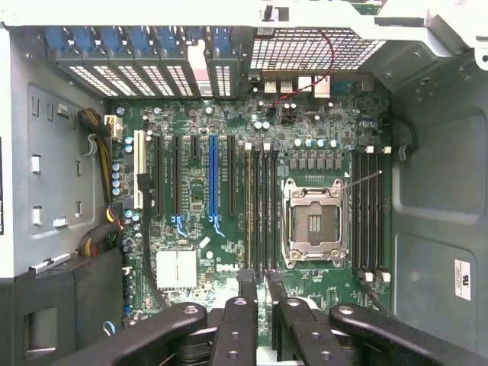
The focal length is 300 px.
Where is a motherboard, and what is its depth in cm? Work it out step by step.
Location: (256, 191)
Edges: (124, 210), (390, 192)
Size in the image = √((390 - 124)² + (210 - 192)²) = 267 px
True size ≈ 30.7 cm
Depth = focal length × true size / size in the image = 300 × 30.7 / 267 = 34.5 cm
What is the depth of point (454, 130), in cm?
25.5
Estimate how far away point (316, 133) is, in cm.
34.6
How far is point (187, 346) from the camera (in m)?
0.092
